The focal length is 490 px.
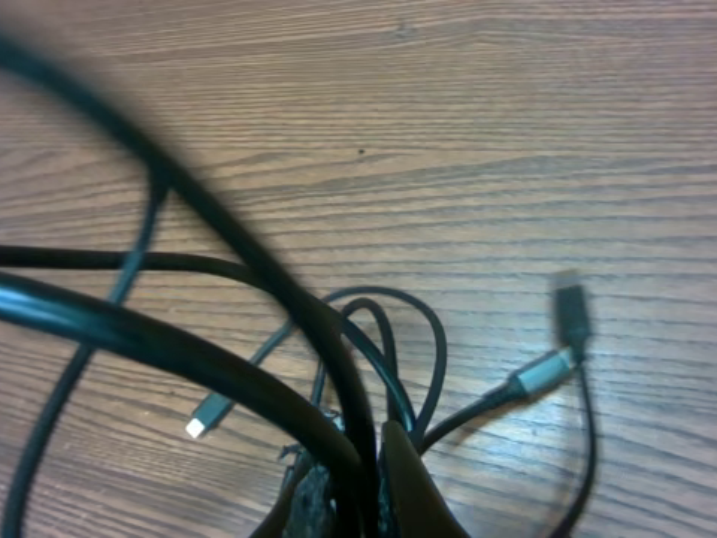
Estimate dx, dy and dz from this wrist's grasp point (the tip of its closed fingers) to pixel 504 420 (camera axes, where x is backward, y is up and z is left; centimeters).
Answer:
(-11.2, -3.1, -6.0)

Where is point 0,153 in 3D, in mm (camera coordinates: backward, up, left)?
(-380, 90, 276)

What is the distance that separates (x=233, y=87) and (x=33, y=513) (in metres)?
0.276

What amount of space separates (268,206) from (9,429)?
0.191 meters

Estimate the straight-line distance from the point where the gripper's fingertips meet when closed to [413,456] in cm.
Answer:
2.1

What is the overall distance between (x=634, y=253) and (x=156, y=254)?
0.853ft

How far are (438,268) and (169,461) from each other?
0.165 metres

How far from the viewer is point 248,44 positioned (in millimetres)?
349

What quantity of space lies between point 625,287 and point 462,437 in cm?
9.9

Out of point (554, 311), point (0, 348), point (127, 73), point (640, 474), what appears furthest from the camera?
point (127, 73)

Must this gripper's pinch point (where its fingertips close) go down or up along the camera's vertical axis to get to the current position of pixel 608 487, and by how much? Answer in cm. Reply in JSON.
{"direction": "down", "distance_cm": 5.2}

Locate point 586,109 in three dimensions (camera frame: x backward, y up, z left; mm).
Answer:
(-254, 85, -122)

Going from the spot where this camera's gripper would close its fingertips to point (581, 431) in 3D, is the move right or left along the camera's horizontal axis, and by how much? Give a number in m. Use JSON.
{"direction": "right", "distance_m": 0.090}

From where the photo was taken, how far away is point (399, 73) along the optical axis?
30.0 cm

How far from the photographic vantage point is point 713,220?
0.702 ft

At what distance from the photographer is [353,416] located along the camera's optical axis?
8.8 cm

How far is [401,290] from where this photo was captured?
0.799 ft

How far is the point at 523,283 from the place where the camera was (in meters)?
0.228

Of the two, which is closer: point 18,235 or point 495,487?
point 495,487

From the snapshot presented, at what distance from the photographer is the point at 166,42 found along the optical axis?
14.87 inches

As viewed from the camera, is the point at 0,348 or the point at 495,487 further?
the point at 0,348

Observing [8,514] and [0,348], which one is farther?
[0,348]

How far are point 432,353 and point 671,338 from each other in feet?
0.335

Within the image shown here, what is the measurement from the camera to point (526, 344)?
21.6cm

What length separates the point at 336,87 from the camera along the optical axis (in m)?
0.309

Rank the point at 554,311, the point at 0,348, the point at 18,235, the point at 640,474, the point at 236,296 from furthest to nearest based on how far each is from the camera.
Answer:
the point at 18,235 → the point at 0,348 → the point at 236,296 → the point at 554,311 → the point at 640,474

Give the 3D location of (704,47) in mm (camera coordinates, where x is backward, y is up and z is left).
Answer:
(-248, 118, -184)
